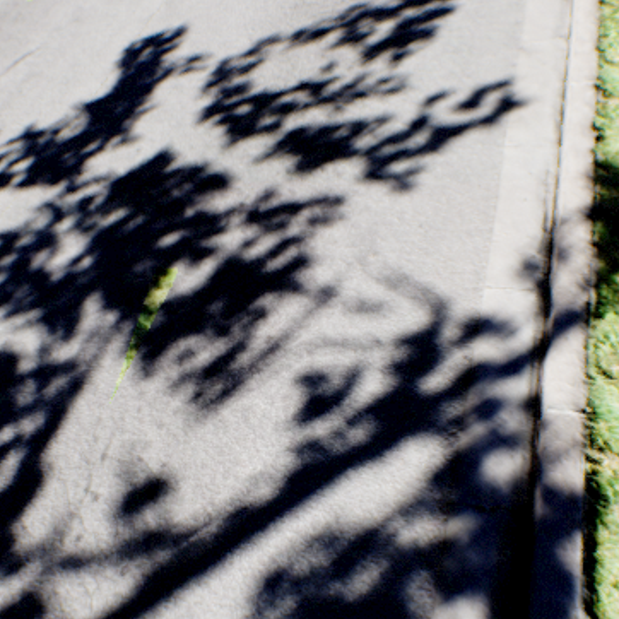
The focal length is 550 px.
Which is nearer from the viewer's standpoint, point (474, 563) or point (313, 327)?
point (474, 563)

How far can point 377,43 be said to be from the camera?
5.47m

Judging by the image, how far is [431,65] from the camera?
5046mm

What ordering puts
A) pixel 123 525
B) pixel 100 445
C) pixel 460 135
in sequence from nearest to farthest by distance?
pixel 123 525 < pixel 100 445 < pixel 460 135

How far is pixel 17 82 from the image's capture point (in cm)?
656

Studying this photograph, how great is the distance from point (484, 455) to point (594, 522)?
0.54 m

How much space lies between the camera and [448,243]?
3.65 metres

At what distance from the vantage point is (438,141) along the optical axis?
4.36 meters

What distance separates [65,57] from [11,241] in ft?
10.6

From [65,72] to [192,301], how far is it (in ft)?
14.0

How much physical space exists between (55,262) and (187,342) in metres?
1.55

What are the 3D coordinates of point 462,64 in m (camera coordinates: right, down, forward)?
(1.20, -1.92, 4.98)

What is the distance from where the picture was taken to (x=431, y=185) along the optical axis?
4.05 metres

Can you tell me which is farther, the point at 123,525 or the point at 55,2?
the point at 55,2

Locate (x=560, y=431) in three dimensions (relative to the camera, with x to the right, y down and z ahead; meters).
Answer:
(1.13, 0.58, 2.56)

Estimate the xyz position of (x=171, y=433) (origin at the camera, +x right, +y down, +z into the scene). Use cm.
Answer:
(-80, 72, 301)

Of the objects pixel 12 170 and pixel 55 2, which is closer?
pixel 12 170

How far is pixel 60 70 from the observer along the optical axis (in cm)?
652

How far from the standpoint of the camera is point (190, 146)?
4.96 meters

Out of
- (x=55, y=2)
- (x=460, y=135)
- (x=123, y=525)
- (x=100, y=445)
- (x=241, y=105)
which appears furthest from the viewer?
(x=55, y=2)

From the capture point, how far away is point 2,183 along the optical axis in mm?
5160

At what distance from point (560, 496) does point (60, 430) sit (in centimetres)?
271

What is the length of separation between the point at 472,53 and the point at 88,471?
4.45 m
